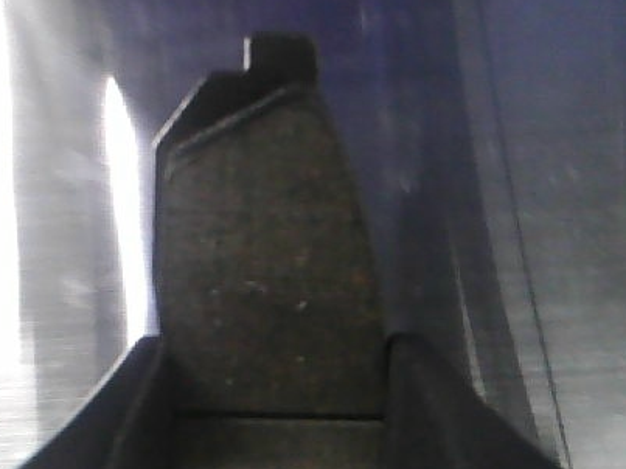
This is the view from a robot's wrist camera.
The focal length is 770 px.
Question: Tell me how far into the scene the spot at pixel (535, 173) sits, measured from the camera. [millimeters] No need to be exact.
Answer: around 317 mm

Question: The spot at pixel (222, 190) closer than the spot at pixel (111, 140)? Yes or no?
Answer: yes

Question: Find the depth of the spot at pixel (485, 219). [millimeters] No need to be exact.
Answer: around 314 mm

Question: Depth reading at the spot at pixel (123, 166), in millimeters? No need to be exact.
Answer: around 316 mm

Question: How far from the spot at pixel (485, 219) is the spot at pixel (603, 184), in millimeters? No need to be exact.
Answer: around 50 mm

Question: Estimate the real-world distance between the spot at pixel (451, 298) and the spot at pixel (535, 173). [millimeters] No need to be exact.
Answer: around 62 mm

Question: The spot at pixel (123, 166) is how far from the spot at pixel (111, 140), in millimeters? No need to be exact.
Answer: around 13 mm

